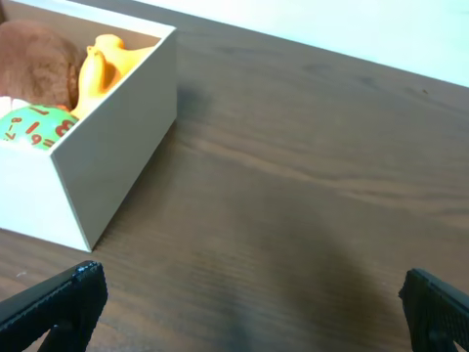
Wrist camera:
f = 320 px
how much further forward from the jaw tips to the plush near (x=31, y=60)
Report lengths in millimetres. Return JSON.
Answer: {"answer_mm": 208}
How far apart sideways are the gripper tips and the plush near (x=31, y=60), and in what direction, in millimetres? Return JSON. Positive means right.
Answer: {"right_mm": -187}
